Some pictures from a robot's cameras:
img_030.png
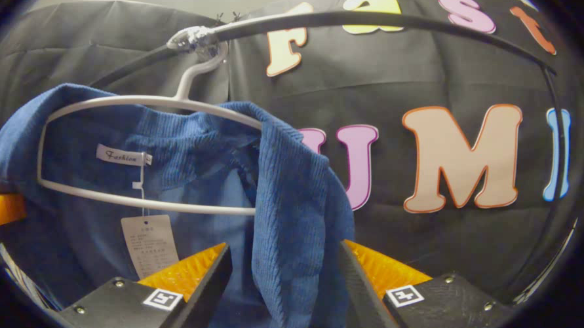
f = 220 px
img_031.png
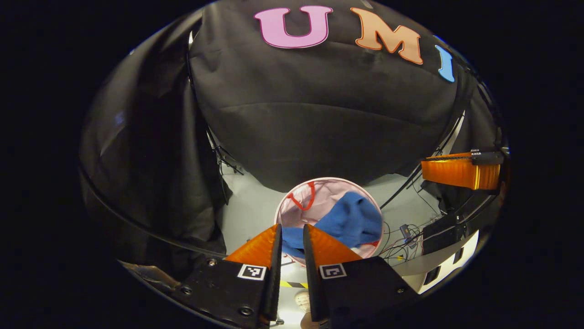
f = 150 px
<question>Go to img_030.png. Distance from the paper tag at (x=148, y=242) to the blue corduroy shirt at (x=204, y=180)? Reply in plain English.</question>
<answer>I'd say 78 mm.</answer>
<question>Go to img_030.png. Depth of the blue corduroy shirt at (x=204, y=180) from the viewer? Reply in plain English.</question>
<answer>I'd say 164 mm.</answer>
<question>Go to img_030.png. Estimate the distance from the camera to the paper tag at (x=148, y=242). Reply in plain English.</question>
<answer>It's roughly 126 mm from the lens.</answer>
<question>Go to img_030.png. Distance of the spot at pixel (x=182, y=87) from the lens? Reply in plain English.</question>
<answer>That's 136 mm.</answer>
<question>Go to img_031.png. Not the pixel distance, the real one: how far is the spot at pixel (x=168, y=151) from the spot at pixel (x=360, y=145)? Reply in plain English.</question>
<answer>Around 904 mm, point to point.</answer>
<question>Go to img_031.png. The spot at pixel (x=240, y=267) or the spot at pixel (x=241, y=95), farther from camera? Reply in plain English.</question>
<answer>My answer is the spot at pixel (x=241, y=95).</answer>
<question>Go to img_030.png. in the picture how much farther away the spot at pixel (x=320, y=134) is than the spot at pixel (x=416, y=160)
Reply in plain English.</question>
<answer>The spot at pixel (x=320, y=134) is 166 mm farther back.</answer>
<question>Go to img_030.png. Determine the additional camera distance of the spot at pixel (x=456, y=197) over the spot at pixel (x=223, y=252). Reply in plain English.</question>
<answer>277 mm farther.</answer>
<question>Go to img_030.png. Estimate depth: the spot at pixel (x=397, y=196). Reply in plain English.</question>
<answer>The depth is 502 mm.</answer>
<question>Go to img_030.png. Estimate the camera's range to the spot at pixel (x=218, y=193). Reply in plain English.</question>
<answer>172 mm or so.</answer>
